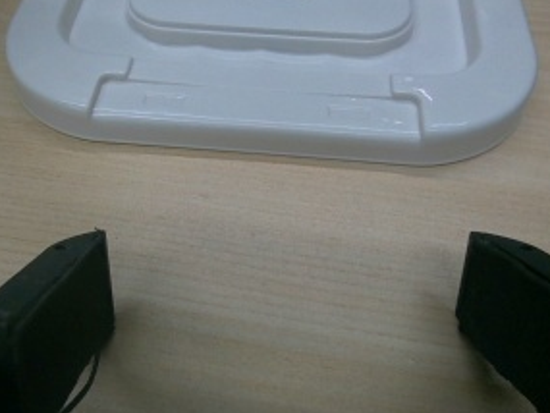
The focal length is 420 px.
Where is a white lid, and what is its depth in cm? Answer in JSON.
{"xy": [367, 76], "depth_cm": 13.2}
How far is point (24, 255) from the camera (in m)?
0.11
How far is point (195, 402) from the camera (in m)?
0.10
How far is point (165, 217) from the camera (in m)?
0.12
